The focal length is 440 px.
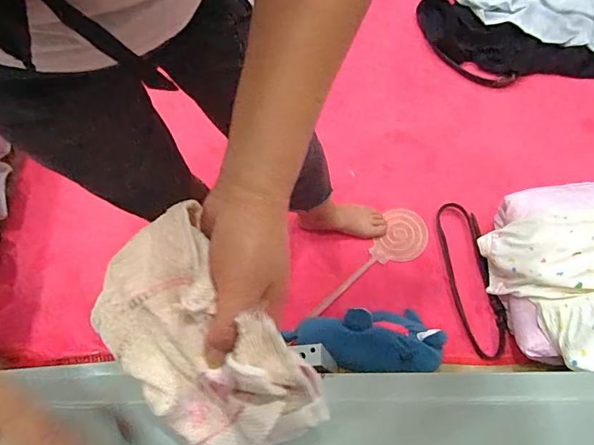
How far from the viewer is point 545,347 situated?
878 millimetres

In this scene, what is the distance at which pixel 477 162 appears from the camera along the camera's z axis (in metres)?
1.265

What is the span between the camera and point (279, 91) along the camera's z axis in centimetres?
28.5

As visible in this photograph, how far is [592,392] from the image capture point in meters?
0.341

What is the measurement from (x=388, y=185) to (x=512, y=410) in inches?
36.68

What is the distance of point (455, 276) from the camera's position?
1113 millimetres

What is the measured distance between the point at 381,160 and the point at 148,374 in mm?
1058

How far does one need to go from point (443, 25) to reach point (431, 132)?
342mm

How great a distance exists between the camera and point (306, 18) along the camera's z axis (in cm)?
28.0

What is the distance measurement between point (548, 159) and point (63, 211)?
1.395 m

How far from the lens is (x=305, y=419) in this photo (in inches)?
12.64

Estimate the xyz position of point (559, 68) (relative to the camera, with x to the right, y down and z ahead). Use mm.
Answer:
(802, -469, 1308)

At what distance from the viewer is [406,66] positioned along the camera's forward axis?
136.6 cm

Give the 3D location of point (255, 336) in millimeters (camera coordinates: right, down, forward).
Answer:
(-24, 70, 267)

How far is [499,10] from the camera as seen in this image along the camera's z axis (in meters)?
1.304

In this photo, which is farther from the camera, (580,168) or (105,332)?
(580,168)

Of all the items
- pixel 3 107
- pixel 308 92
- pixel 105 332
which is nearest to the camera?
pixel 308 92

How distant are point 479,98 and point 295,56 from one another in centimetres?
123.2

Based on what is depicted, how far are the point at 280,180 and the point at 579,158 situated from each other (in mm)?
1272

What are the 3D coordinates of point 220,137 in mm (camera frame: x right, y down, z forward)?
(-212, -239, 1315)

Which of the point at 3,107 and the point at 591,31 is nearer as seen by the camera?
the point at 3,107

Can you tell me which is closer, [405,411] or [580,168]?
[405,411]

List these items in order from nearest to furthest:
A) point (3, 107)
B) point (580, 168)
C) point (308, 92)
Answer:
1. point (308, 92)
2. point (3, 107)
3. point (580, 168)
